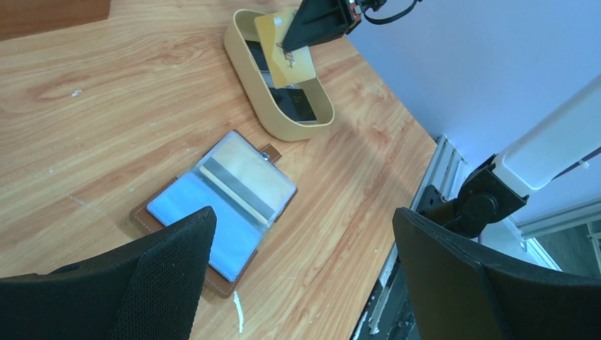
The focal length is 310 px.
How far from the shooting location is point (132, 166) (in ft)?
0.888

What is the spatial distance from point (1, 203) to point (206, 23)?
1.033 ft

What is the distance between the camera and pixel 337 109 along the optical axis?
0.501 m

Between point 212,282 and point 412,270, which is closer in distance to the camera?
point 412,270

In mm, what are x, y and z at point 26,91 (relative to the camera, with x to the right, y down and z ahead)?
(-229, -67, 248)

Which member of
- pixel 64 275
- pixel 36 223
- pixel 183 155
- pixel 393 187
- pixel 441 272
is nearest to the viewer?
pixel 64 275

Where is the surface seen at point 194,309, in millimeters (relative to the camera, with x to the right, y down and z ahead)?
(-44, 55, 121)

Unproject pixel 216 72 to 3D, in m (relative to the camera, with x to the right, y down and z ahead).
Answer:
(-0.112, -0.126, 0.382)

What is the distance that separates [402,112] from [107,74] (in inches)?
20.76

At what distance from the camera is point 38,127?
0.241m

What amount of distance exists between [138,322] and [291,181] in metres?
0.294

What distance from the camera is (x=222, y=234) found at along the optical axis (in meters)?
0.271

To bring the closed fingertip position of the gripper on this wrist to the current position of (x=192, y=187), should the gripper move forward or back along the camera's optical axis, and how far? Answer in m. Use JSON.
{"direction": "forward", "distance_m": 0.130}

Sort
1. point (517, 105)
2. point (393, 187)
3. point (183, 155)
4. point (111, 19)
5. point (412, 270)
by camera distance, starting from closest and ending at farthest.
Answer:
point (412, 270) < point (183, 155) < point (111, 19) < point (393, 187) < point (517, 105)

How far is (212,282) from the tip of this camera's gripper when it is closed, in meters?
0.142

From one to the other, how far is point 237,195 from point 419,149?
1.389 ft

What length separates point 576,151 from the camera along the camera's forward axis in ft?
1.059

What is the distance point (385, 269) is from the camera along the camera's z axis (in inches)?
15.58

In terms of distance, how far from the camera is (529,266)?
0.077 meters

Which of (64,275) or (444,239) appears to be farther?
(444,239)

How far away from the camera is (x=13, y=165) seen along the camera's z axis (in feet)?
0.727

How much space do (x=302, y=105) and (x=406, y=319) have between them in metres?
0.310

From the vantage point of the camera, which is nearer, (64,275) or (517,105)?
(64,275)

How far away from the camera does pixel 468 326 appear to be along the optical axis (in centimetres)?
8.0

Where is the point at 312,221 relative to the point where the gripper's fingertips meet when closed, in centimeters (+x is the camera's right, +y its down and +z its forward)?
(0.8, 3.8, 21.2)

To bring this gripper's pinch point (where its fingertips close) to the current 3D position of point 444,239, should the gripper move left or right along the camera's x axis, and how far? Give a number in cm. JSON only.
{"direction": "right", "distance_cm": 4.5}

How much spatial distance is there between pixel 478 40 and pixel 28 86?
68.5 cm
